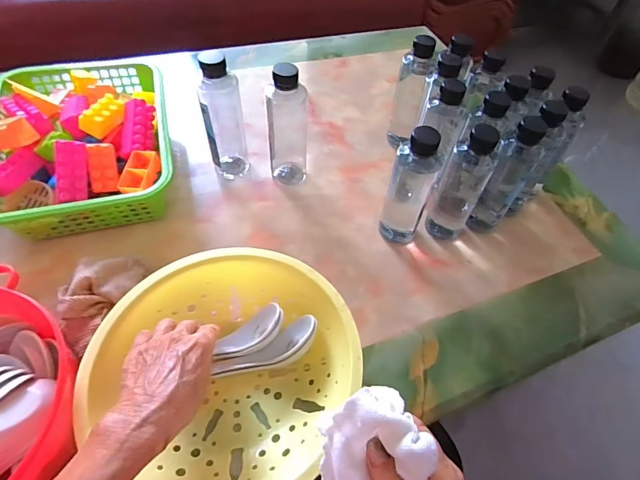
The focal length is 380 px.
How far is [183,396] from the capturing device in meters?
0.308

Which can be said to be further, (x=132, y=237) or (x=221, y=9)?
(x=221, y=9)

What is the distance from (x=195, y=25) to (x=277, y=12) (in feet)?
0.810

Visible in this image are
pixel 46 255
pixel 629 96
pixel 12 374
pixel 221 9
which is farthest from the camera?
pixel 629 96

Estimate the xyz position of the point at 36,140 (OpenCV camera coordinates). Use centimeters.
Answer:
(-35.2, -12.4, 51.0)

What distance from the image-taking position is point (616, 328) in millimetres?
474

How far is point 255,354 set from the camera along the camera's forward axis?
43.1 cm

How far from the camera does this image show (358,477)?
0.249 m

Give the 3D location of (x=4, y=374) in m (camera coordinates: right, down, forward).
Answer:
(-0.269, 0.115, 0.352)

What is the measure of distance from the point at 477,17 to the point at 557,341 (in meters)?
1.313

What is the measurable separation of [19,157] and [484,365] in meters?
0.613

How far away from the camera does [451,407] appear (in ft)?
1.352

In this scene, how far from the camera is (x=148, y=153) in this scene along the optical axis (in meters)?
0.521

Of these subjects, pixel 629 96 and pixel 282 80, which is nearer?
pixel 282 80

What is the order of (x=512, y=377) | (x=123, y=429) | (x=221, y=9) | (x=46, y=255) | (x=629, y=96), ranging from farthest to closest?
(x=629, y=96), (x=221, y=9), (x=46, y=255), (x=512, y=377), (x=123, y=429)

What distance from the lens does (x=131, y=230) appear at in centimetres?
53.0

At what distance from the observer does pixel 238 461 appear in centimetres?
37.5

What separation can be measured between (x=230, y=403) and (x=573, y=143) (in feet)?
7.062

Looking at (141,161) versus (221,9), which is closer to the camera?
(141,161)

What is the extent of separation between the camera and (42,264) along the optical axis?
19.87 inches

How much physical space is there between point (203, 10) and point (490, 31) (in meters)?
1.015

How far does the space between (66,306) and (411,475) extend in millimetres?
386

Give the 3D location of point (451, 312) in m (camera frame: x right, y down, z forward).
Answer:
(0.166, 0.092, 0.470)
